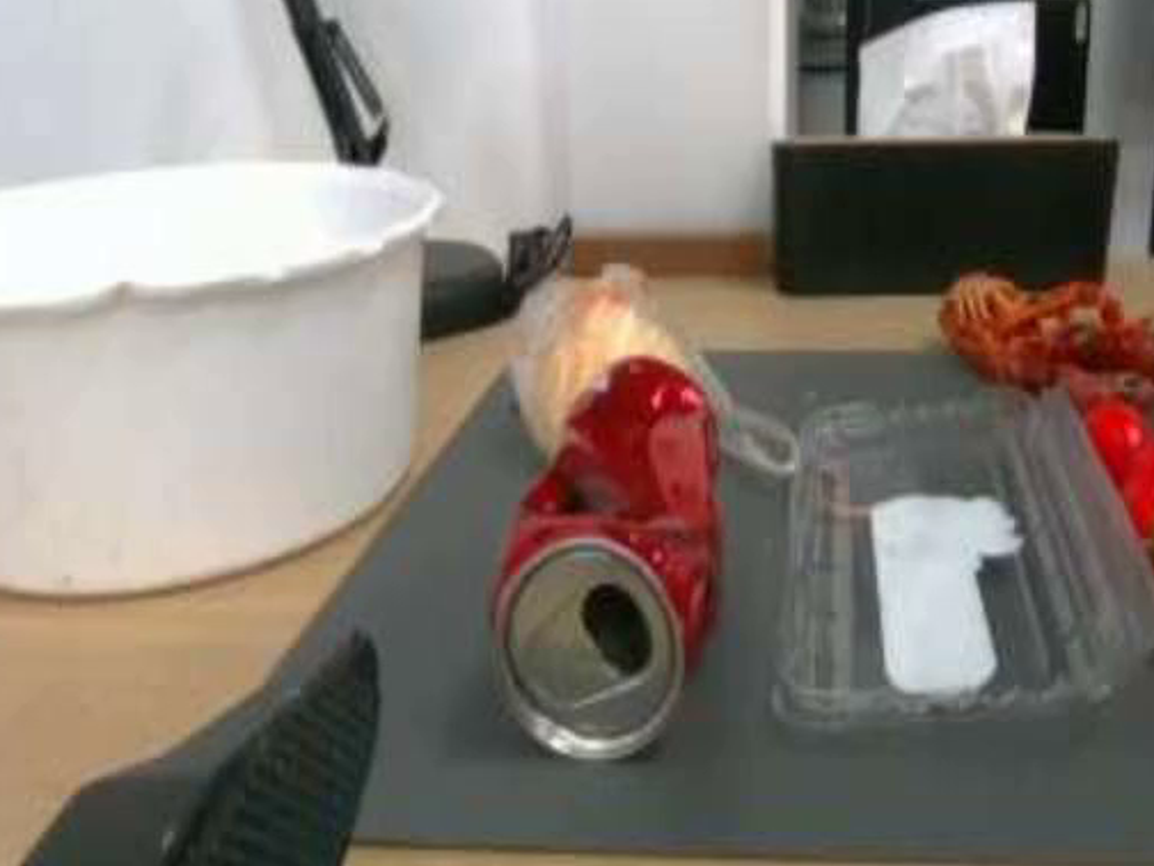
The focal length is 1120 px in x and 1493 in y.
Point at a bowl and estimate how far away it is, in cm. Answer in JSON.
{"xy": [147, 374], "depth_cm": 38.6}
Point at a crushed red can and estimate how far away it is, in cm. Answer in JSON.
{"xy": [605, 592], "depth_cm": 31.5}
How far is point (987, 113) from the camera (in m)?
0.794
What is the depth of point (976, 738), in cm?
32.4
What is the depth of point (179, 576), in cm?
42.3
